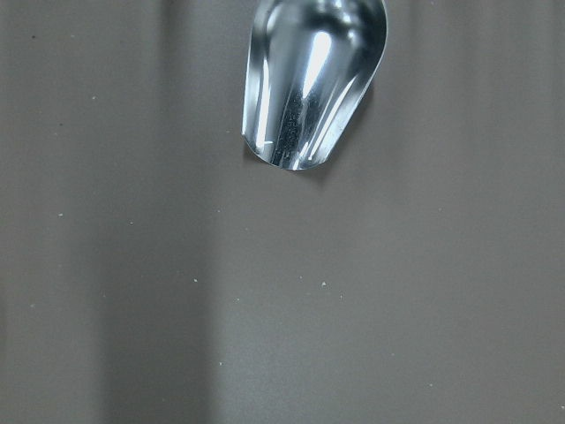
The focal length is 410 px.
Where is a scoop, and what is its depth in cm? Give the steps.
Pixel: (316, 50)
Edge pixels: (246, 76), (367, 88)
Apparent span = sqrt((367 - 246)**2 + (88 - 76)**2) = 122 px
Physical span ~ 9.1 cm
Distance from the camera = focal length * physical span / apparent span = 410 * 9.1 / 122 = 30.6 cm
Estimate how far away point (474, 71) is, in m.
0.337
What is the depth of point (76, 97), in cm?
32.5
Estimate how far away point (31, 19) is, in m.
0.323
